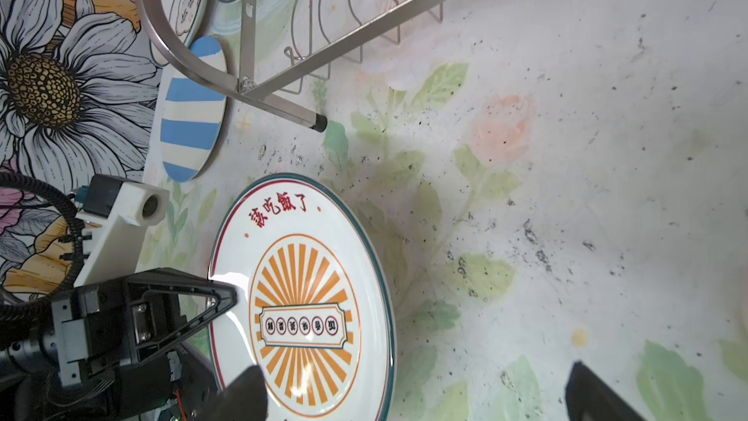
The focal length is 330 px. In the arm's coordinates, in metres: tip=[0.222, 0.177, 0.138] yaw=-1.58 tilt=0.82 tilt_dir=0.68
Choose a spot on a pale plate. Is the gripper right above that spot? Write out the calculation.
Pale plate: pixel (295, 254)
Spot straight below the gripper: (537, 308)
Offset right in the image ≈ -0.168 m
Offset up in the image ≈ 0.026 m
Image right, in the arm's axes = (cos(yaw), sin(yaw)) = (cos(-1.58), sin(-1.58)) = (-0.009, -1.000)
Image up, in the arm's axes = (-sin(yaw), cos(yaw)) = (1.000, -0.009)
Move = offset right * image right + offset up * image up = -0.168 * (-0.009, -1.000) + 0.026 * (1.000, -0.009) = (0.028, 0.168) m
Goal = tip + move = (0.222, 0.177) + (0.028, 0.168) = (0.250, 0.345) m
Length of the move = sqrt(0.028^2 + 0.168^2) = 0.170 m
Lined up (within 0.02 m)? 0.170 >= 0.02, so no
